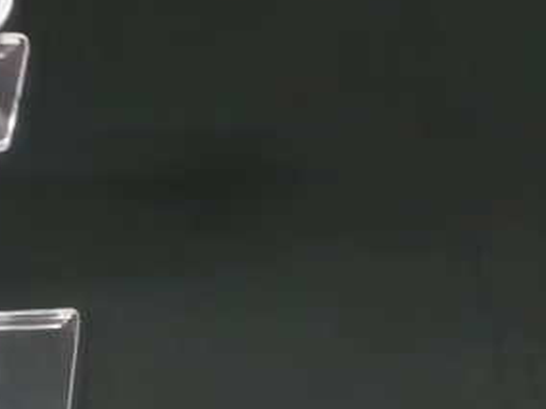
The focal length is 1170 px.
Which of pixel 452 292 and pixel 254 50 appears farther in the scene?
pixel 254 50

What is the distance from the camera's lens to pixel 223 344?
610 mm

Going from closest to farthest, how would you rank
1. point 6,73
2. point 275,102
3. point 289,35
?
1. point 6,73
2. point 275,102
3. point 289,35

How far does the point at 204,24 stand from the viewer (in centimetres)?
83.4

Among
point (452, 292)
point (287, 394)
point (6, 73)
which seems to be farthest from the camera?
point (452, 292)

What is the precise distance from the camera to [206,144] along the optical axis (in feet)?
2.402

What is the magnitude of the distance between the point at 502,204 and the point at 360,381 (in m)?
0.163

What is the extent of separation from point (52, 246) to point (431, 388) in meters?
0.228

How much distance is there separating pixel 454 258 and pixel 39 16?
36.0 cm

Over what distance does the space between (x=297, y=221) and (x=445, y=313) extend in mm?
107

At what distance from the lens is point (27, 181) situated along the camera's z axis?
70.7cm

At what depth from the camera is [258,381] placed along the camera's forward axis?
0.592 m

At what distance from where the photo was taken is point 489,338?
0.612 metres

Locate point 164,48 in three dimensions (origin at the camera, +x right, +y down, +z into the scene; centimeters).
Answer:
(-7.4, -10.7, 80.9)

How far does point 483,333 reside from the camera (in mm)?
616

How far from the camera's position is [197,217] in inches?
26.88

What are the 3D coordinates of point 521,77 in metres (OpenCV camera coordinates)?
(0.168, -0.086, 0.787)

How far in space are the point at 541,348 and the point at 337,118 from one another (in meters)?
0.220

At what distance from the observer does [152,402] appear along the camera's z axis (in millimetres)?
583

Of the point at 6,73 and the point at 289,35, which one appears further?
the point at 289,35

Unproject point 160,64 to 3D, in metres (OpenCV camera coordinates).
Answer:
(-0.075, -0.094, 0.796)

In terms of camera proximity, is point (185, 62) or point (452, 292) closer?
point (452, 292)

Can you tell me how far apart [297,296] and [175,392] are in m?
0.090
